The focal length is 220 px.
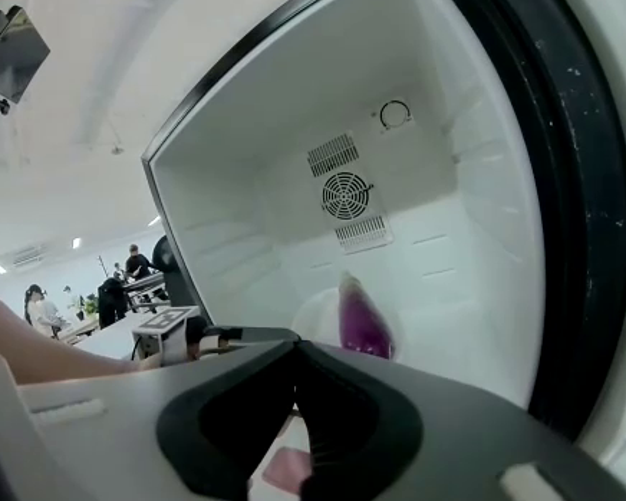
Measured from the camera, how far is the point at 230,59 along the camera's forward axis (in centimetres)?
16.1

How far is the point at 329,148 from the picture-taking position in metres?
0.353

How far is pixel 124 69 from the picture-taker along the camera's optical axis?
5.289ft

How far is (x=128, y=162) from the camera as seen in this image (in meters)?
2.965

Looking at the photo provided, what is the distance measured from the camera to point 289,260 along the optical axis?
18.31 inches

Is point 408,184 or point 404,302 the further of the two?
point 404,302

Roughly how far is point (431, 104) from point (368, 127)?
102 millimetres

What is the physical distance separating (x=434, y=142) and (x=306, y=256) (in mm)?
307

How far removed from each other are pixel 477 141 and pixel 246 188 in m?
0.373

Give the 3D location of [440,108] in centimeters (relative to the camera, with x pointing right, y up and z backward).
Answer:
(16.4, 17.8, -22.5)

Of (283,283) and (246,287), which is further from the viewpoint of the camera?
(283,283)

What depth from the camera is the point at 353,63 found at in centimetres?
20.4

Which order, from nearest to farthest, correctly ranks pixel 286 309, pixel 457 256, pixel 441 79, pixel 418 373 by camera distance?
pixel 418 373 → pixel 441 79 → pixel 457 256 → pixel 286 309

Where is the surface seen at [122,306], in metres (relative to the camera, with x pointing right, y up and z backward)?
(-2.041, -0.632, -1.836)

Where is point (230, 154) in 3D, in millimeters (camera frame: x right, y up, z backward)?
(-138, 163, -331)

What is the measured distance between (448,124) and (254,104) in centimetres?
23.7

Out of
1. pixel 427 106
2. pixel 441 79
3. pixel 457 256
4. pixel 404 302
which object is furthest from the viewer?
pixel 404 302

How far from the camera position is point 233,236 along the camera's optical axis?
1.205ft

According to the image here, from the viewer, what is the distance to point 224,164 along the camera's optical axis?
0.351m

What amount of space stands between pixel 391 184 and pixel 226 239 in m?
0.290

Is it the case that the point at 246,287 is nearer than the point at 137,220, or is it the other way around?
the point at 246,287

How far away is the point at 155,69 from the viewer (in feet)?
6.257

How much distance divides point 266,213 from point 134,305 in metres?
2.516
